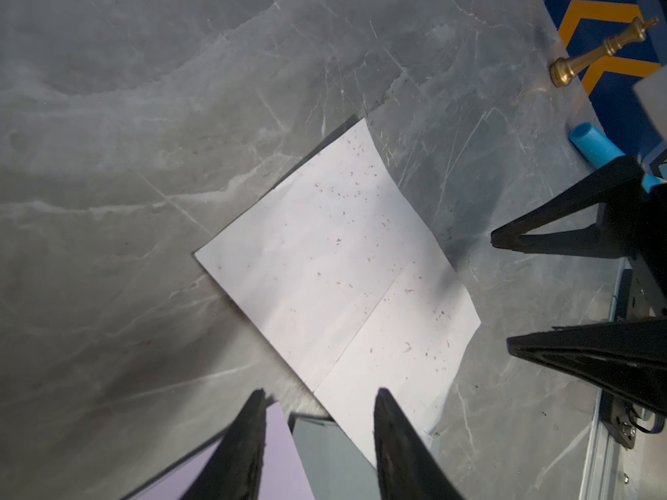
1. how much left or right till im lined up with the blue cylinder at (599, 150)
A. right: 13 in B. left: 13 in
A
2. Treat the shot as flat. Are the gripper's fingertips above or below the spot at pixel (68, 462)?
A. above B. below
A
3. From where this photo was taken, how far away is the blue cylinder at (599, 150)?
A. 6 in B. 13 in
B
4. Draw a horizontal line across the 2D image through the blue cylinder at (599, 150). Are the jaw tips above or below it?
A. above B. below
B
